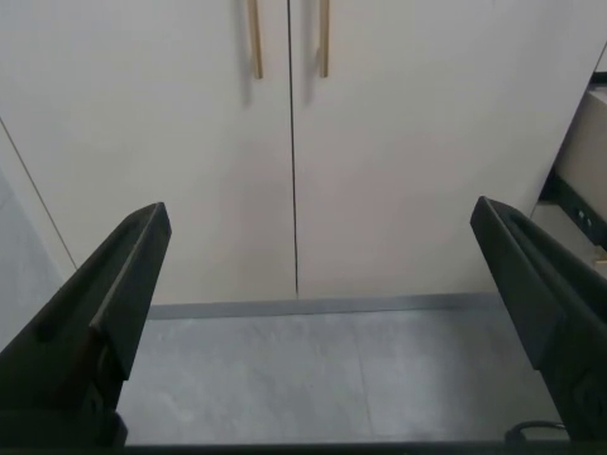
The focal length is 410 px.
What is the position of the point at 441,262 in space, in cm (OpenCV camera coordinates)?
(25.7, 6.6, 77.4)

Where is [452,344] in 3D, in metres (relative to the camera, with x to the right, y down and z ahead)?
(0.309, 0.245, 0.861)

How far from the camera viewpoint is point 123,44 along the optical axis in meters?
0.483

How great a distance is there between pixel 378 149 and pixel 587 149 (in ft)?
0.965

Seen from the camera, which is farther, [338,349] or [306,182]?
[338,349]

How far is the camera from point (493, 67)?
53.9 centimetres

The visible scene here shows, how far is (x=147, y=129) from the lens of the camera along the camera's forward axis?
555 mm

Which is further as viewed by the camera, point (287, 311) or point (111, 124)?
point (287, 311)

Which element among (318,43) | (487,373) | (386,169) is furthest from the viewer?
(487,373)

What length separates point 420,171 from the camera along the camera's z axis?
0.637m

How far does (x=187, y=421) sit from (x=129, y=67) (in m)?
0.583

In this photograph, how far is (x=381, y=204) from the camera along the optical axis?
67.2 centimetres

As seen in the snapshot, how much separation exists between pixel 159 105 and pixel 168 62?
5.9 centimetres

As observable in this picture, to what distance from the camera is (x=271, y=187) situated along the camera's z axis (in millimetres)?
635

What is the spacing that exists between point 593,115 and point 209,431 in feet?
2.534

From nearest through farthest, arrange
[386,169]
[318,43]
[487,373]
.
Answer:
[318,43]
[386,169]
[487,373]

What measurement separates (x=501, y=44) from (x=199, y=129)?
0.404m

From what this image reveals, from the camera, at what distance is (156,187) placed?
0.616 metres

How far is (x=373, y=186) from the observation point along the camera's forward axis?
648 millimetres

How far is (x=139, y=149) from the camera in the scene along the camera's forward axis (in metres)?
0.574

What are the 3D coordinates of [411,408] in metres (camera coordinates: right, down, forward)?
(0.196, 0.332, 0.748)

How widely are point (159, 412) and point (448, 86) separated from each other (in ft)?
2.329

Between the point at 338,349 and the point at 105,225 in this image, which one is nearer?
the point at 105,225
